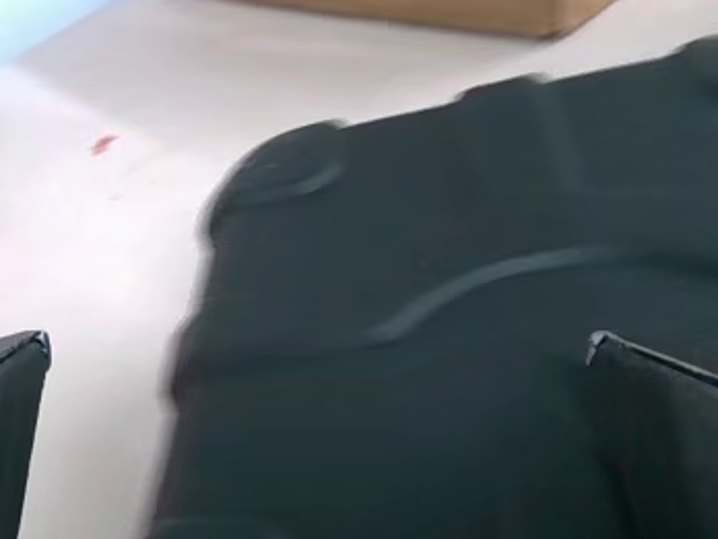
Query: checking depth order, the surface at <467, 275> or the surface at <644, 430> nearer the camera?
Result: Going with the surface at <644, 430>.
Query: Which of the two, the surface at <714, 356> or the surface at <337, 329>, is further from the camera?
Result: The surface at <337, 329> is the farther one.
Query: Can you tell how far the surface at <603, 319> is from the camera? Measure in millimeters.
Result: It's 115 millimetres away.
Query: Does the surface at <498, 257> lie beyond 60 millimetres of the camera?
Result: Yes.
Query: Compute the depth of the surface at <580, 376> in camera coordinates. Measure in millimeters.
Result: The camera is 109 millimetres from the surface at <580, 376>.
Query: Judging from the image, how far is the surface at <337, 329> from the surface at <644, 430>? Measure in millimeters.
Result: Best guess: 47 millimetres.
